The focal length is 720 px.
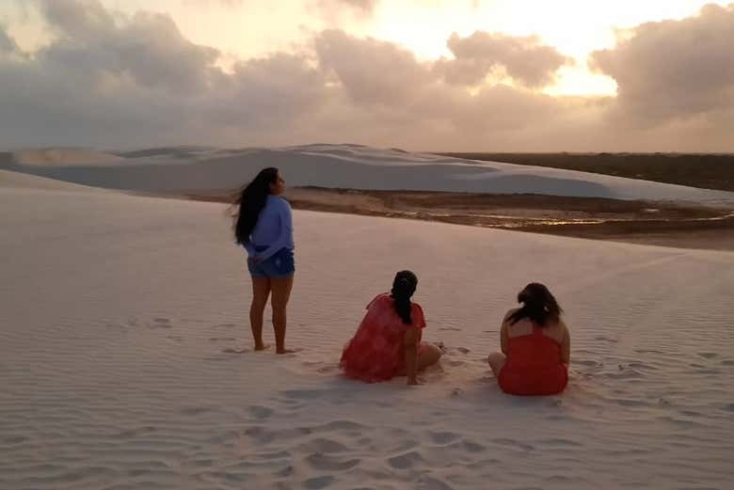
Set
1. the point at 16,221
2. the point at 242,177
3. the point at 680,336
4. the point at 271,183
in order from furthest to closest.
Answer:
the point at 242,177 > the point at 16,221 > the point at 680,336 > the point at 271,183

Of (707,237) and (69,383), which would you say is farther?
(707,237)

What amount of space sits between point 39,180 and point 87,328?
22412 millimetres

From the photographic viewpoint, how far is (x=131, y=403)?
194 inches

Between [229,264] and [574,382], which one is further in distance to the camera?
[229,264]

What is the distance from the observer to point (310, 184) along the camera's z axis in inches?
1460

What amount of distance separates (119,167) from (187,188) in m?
6.76

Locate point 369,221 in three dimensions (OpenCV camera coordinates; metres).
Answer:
(0.05, -0.52, 15.96)

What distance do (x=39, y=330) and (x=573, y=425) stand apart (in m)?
5.03

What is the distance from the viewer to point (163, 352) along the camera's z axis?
247 inches

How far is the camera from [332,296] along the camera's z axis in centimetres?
912

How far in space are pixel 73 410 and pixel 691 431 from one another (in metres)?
3.94

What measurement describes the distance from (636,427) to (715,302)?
192 inches

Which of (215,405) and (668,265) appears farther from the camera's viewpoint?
(668,265)

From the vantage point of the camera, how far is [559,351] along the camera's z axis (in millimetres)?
4996

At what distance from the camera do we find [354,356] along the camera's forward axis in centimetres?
547

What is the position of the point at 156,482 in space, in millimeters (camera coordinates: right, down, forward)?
(-1084, 1227, 3709)

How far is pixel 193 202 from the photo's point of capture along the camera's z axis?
62.7ft

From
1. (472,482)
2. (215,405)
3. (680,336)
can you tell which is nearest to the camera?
(472,482)

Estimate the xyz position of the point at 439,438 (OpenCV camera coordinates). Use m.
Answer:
(0.43, 1.14, 4.25)

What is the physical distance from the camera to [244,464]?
3.91m

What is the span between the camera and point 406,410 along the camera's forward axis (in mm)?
4734

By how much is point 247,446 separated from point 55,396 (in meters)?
1.73
